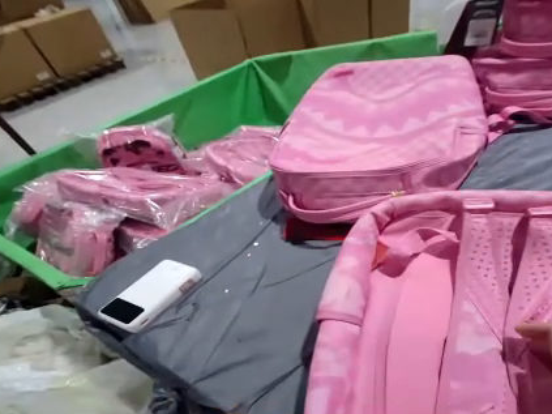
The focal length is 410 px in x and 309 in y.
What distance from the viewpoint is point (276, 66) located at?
227.0 centimetres

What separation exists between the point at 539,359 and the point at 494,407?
7.3 cm

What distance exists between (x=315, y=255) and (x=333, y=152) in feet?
0.806

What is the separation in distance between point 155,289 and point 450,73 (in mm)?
706

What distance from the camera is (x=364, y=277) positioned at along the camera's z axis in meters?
0.442

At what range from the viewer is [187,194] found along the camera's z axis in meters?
1.177

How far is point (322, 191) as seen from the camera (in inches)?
24.49

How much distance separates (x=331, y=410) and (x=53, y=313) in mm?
736

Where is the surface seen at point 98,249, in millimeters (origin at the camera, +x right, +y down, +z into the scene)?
(-479, 158, 1130)

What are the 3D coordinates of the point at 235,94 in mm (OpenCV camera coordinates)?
(-201, -747, 2359)

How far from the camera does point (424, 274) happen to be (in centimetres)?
45.3

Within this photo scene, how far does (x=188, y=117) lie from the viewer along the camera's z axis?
7.082 feet

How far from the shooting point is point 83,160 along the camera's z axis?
186.9 centimetres

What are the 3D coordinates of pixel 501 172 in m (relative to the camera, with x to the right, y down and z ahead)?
(0.390, -0.075, 0.722)

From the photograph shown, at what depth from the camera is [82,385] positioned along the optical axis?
0.663m

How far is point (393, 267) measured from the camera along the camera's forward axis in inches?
18.07

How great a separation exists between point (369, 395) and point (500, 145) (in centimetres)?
66.7

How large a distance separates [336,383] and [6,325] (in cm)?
78.7
